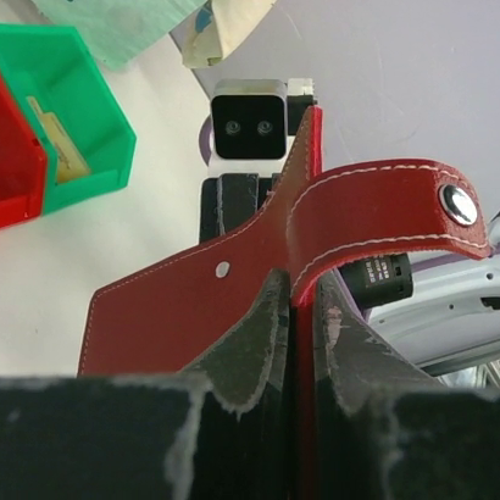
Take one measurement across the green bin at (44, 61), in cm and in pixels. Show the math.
Actual size ≈ 18.1 cm
Opposite edges: (34, 25), (97, 195)
Size in pixels = √((97 − 34)² + (195 − 25)²) = 181 px
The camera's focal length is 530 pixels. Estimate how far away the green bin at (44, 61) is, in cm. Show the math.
Depth = focal length × actual size / size in pixels = 530 × 18.1 / 181 = 53.0 cm
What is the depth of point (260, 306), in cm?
11.0
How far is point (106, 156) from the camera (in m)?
0.594
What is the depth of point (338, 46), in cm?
84.5
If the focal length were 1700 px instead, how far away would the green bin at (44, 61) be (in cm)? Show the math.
Depth = focal length × actual size / size in pixels = 1700 × 18.1 / 181 = 170.0 cm
